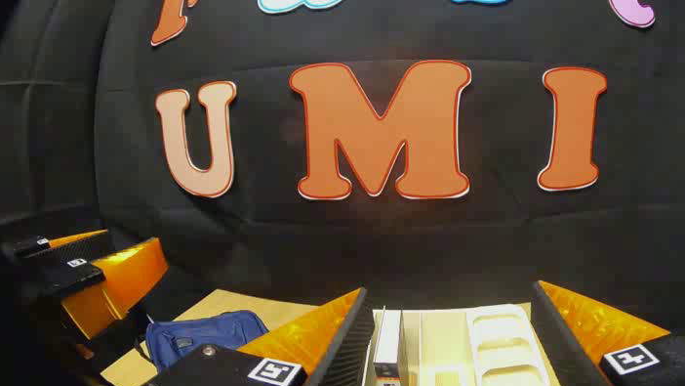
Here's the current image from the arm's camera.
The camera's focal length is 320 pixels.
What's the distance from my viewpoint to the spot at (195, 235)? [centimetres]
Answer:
Approx. 81.9 centimeters
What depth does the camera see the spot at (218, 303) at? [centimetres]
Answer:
Approx. 84.1 centimeters
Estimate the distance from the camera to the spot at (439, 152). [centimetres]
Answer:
Approx. 60.2 centimeters
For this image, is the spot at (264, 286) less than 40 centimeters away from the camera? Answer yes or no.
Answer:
No
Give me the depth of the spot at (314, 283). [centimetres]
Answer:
Approx. 79.7 centimeters
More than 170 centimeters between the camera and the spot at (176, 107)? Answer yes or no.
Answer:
No
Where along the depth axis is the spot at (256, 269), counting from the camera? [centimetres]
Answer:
Approx. 81.9 centimeters
